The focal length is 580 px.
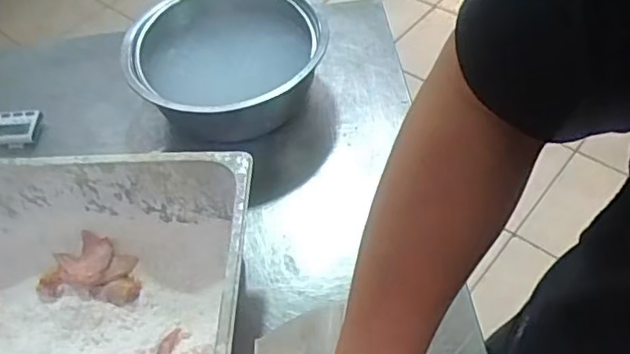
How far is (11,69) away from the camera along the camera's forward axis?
1026 millimetres

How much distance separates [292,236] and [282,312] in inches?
4.50

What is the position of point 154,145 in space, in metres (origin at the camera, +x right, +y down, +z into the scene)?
(-0.253, -0.049, 0.907)

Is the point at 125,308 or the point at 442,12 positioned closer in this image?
the point at 125,308

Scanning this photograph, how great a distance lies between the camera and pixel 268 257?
0.779 metres

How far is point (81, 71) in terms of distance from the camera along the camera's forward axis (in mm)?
1028

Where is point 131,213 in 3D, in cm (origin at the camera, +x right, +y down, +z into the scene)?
(-24.3, 4.9, 76.2)

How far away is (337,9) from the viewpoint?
1.070 m

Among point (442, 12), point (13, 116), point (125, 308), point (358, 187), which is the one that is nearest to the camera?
point (125, 308)

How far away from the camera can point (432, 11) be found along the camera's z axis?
2396 millimetres

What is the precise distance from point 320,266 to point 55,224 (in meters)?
0.366

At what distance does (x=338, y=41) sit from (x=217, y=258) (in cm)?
47.6

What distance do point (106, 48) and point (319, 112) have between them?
44.2cm

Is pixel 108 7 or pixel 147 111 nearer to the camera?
pixel 147 111

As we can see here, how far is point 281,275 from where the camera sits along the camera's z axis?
761mm

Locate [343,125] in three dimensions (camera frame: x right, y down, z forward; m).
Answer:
(0.045, -0.082, 0.915)

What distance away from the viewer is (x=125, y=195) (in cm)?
74.1

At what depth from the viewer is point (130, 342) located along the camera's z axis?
2.234ft

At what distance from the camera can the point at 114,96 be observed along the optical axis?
3.221 ft

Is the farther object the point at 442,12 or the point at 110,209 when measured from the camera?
the point at 442,12

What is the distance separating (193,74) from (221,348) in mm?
487

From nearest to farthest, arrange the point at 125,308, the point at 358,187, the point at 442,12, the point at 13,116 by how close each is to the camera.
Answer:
1. the point at 125,308
2. the point at 358,187
3. the point at 13,116
4. the point at 442,12

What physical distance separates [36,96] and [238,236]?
57.3cm
